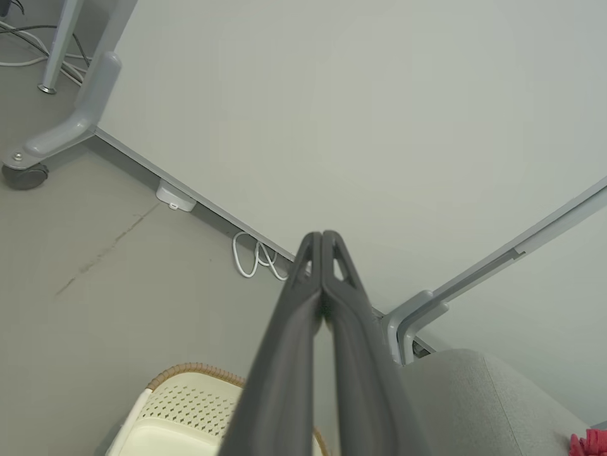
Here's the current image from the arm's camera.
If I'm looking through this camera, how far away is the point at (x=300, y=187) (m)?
Roughly 0.745 m.
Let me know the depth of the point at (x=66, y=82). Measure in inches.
Estimated at 33.8 in.
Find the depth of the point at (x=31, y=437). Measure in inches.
The camera is 16.1 in from the point at (x=31, y=437).
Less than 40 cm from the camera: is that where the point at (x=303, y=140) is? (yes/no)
no
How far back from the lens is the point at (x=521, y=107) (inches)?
22.9 in from the camera.
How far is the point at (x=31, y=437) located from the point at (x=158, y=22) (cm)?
Looks like 68.0 cm.
